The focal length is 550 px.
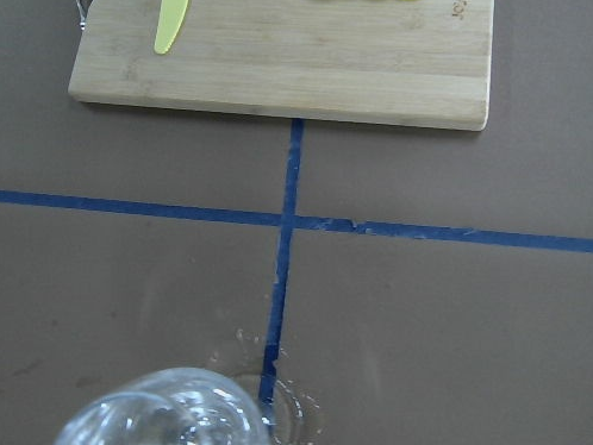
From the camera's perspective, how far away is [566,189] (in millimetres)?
392

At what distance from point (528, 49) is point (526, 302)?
19.7 cm

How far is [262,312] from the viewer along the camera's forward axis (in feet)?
1.320

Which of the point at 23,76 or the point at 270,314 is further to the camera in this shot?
the point at 23,76

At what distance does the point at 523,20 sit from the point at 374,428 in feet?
1.084

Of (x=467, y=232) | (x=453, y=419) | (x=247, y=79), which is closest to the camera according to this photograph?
(x=453, y=419)

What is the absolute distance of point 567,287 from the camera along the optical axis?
37.6cm

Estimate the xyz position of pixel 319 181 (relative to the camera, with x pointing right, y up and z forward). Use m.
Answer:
(0.018, 0.031, 0.420)

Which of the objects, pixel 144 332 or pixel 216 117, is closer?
pixel 144 332

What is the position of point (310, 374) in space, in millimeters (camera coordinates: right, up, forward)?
(10, -106, 387)

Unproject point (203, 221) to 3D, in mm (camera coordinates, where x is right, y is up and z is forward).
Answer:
(-71, 1, 425)

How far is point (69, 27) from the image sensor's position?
48.6 centimetres

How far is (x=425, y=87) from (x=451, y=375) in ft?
0.685

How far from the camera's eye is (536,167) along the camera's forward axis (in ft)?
1.309

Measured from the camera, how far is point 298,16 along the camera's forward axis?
43.7 cm

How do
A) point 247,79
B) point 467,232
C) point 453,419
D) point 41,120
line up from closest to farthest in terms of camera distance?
point 453,419 < point 467,232 < point 247,79 < point 41,120

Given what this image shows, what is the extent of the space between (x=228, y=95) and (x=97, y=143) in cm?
11.7

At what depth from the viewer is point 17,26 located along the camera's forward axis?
0.494 m

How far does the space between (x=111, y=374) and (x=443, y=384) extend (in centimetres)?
23.7

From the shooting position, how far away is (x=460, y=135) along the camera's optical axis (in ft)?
1.355

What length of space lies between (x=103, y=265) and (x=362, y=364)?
0.210 metres

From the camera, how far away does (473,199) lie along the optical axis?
0.400 m
